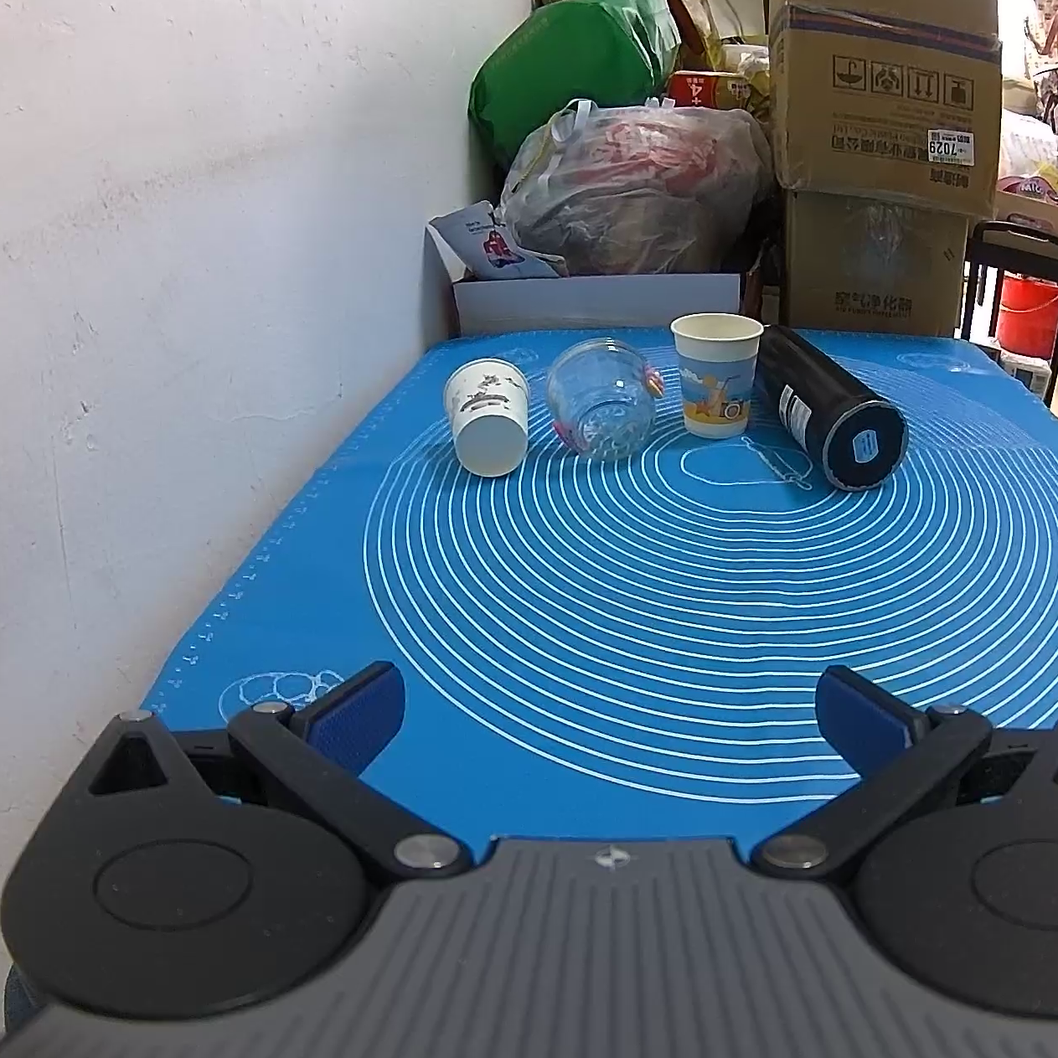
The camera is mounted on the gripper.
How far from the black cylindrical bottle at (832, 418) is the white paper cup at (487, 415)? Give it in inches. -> 8.9 inches
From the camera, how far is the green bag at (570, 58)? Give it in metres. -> 0.685 metres
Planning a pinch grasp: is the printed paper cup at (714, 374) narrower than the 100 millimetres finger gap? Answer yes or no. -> yes
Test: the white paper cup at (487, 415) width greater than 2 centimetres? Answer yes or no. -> yes
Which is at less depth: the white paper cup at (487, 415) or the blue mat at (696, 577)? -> the blue mat
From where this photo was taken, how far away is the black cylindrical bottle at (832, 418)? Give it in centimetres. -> 37.8 centimetres
